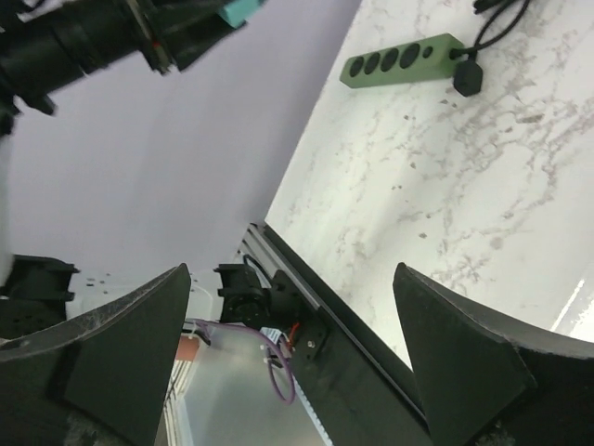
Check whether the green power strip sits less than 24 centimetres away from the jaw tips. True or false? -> false
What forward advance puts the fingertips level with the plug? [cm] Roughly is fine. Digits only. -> 33
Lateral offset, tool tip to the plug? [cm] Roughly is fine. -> right: 21
